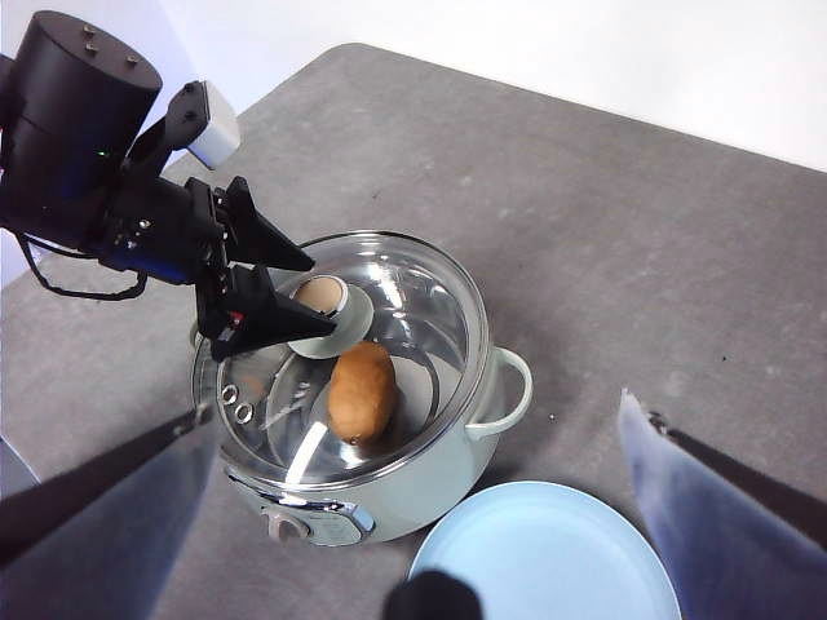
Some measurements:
Question: To move the shiny inner pot at (268, 393) to the centre of the picture, should it be slid left or right?
Answer: Right.

Question: Does dragging the shiny inner pot at (268, 393) leftward take it away from the middle of the image?
Answer: Yes.

Question: Which way should the gripper move sideways to bump into the brown potato, left or right, from the camera's view?
Answer: Left.

